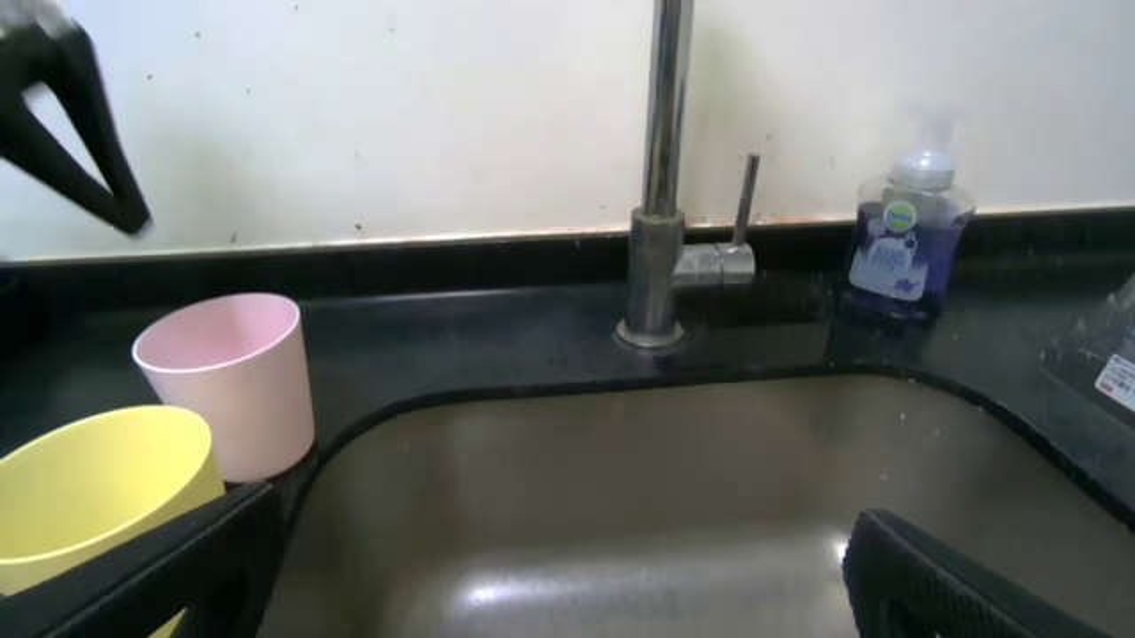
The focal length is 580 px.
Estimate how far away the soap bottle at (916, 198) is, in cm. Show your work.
Physical size ≈ 15.9 cm
Opposite edges: (895, 319), (931, 119)
Size in the image = √((931 - 895)² + (319 - 119)²) = 203 px
Depth = focal length · physical size / size in the image = 580 · 15.9 / 203 = 45.4 cm
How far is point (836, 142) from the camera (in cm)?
50.4
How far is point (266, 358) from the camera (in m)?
0.28
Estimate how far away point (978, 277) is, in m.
0.54
